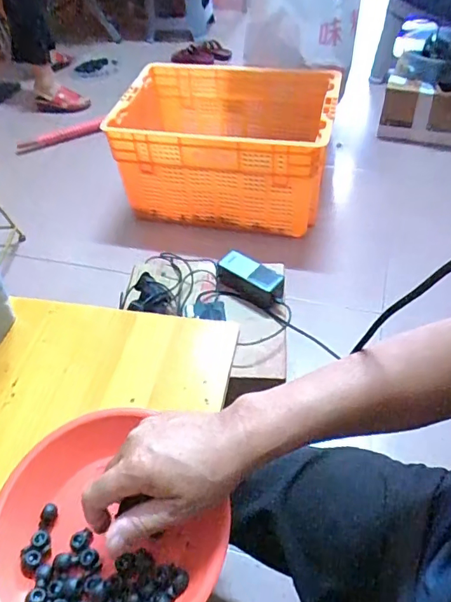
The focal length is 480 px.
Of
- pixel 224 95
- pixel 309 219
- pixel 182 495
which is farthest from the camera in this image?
pixel 224 95

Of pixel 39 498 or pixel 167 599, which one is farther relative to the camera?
pixel 39 498

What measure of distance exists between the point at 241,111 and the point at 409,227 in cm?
66.8

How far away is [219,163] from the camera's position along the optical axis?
47.89 inches

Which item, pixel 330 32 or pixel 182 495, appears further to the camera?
pixel 330 32

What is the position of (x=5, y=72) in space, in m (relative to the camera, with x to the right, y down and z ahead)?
(-0.985, -1.022, 2.132)

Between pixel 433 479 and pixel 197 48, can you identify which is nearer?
pixel 433 479

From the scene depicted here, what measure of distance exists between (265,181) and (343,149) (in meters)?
0.961

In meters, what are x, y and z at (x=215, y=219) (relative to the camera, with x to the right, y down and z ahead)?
(-0.030, -0.230, 1.345)

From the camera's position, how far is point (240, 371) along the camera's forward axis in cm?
80.7

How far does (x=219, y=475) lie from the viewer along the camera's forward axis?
0.351 meters

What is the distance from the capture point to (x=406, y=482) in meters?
0.505

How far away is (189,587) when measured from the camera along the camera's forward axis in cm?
35.9

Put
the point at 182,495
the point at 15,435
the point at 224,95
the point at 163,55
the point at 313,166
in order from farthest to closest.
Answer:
1. the point at 163,55
2. the point at 224,95
3. the point at 313,166
4. the point at 15,435
5. the point at 182,495

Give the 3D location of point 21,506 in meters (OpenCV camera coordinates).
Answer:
(-0.175, 0.176, 0.407)

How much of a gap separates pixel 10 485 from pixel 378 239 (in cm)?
139.3

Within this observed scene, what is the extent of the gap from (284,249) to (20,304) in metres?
0.968

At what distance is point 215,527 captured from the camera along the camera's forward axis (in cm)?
37.8

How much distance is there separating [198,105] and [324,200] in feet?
1.897

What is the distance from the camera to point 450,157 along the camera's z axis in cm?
150.2

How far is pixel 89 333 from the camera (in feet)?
1.826

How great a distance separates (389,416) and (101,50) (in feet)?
7.762

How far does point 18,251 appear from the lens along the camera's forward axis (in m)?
1.386
